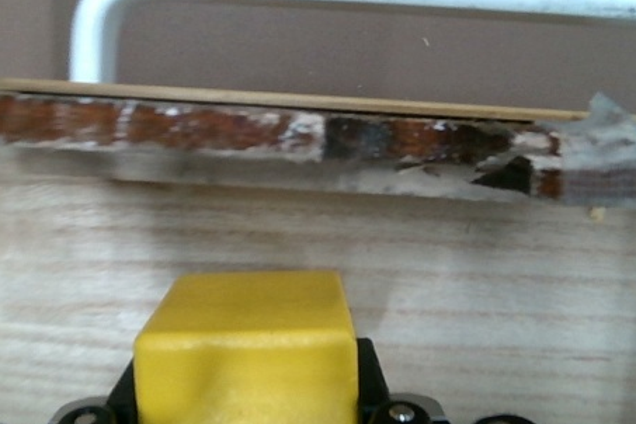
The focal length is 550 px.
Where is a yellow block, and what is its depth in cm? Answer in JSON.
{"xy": [247, 354], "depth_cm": 11.8}
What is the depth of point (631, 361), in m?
0.174
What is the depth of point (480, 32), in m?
0.269
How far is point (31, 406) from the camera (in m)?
0.177
